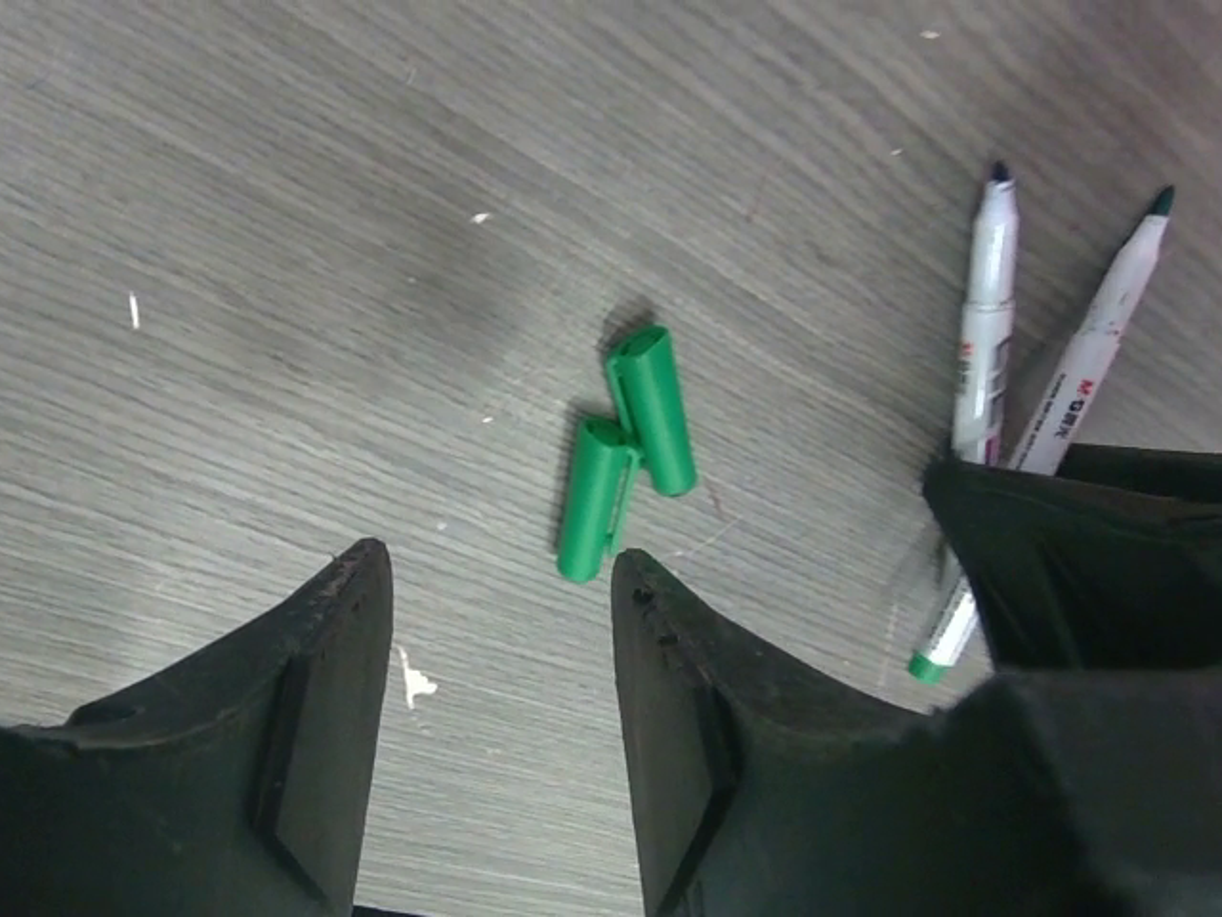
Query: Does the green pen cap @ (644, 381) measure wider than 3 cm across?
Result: No.
